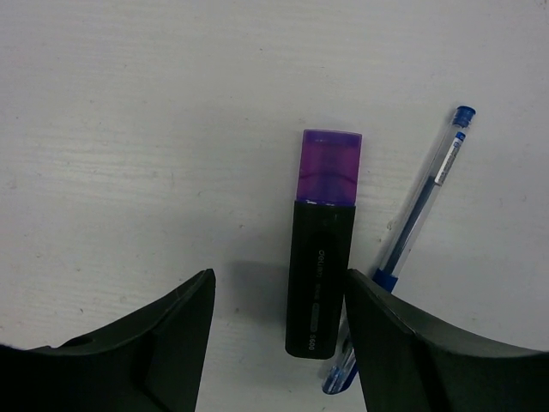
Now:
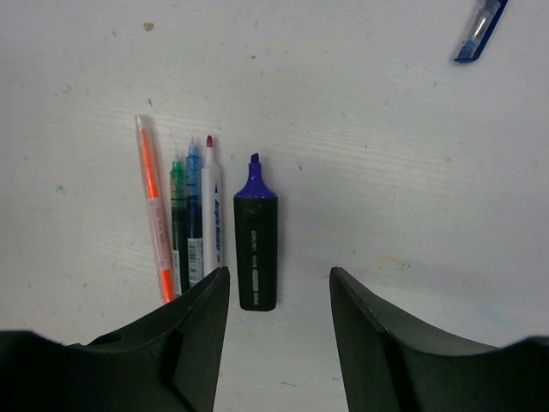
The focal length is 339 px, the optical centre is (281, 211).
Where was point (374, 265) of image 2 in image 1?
out of view
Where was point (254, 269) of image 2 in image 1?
moved
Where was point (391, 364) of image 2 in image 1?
on the gripper
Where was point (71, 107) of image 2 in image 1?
out of view
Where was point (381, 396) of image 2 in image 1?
on the gripper
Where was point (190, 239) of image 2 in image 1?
out of view
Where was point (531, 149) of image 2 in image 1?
out of view
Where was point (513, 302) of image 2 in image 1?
out of view
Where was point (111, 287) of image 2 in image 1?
out of view
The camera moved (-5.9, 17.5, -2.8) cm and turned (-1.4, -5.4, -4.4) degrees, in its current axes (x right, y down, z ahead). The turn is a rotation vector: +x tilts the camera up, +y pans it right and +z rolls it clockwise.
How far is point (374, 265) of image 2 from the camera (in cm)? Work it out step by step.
Same point in image 1: out of view, so can't triangulate
Depth ≈ 21.3 cm
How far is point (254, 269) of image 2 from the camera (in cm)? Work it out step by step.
Same point in image 1: it moved, so can't triangulate
Depth ≈ 20.7 cm
